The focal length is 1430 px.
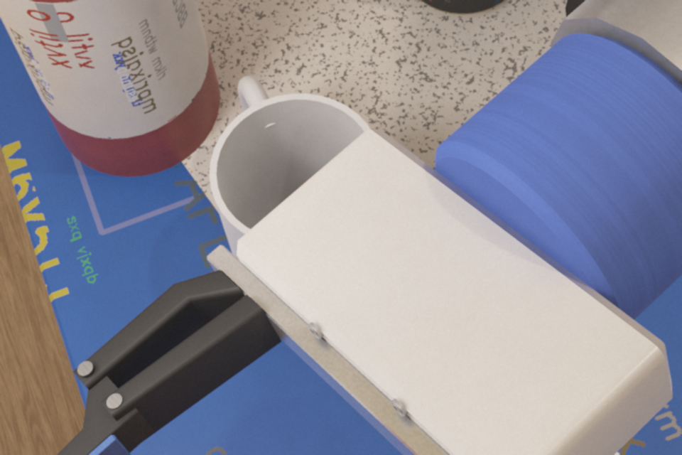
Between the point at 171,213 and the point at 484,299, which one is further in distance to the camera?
the point at 171,213

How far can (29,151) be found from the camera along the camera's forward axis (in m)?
0.747

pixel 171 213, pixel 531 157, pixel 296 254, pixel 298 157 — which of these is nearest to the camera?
pixel 531 157

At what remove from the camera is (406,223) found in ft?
1.256

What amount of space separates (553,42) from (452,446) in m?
0.128

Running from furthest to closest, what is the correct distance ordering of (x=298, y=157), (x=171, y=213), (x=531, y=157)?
(x=171, y=213)
(x=298, y=157)
(x=531, y=157)

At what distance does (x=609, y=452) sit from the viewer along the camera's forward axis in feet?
1.153

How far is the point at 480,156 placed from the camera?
36.4 cm

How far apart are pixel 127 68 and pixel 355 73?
14.8 cm

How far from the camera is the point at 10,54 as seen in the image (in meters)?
0.775

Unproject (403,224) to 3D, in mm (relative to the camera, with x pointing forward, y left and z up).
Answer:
(383, -17, 1)

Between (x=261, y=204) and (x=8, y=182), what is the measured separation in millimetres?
1165

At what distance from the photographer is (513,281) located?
36.3cm

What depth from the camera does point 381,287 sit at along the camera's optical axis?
0.373 m

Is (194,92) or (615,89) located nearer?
(615,89)

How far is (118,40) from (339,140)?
0.109 meters

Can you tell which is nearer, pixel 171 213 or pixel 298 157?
pixel 298 157

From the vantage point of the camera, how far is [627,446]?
0.656m

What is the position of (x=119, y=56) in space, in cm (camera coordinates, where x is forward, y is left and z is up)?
(63.9, 9.9, 7.6)

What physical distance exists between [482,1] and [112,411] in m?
0.430

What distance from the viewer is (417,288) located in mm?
370

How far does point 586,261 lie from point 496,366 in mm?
34

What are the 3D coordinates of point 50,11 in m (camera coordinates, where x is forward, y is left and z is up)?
(0.603, 0.123, 0.091)
